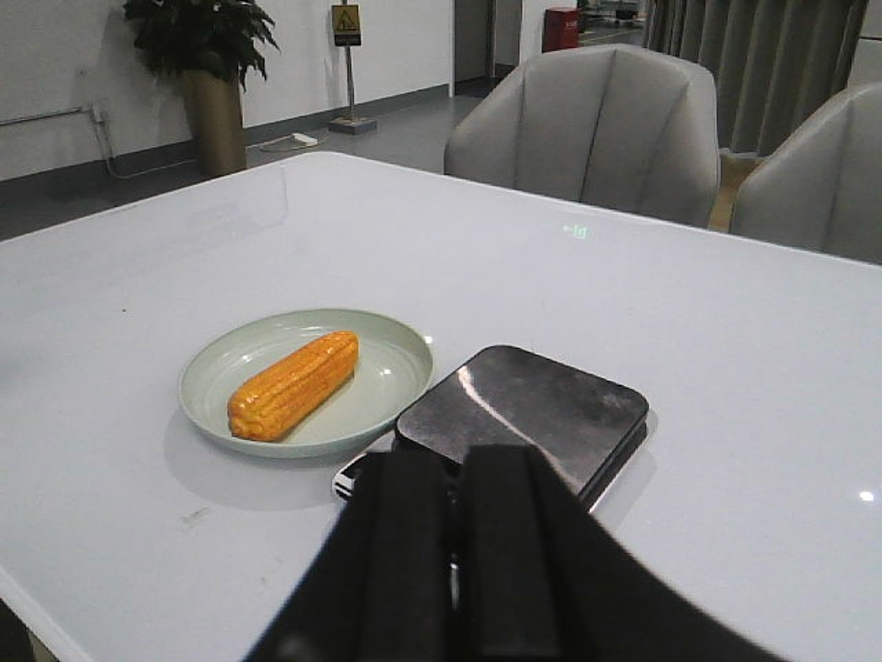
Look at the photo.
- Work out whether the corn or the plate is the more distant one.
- The plate
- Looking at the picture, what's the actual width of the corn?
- 45 mm
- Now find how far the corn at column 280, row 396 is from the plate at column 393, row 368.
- 116 mm
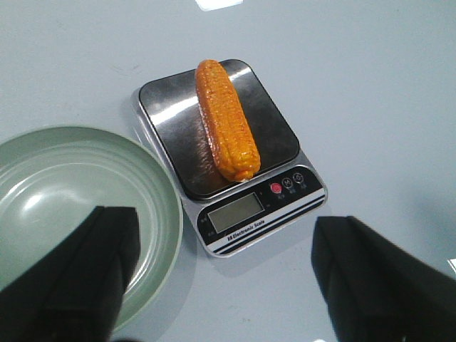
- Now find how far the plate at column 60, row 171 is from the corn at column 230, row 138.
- 167 mm
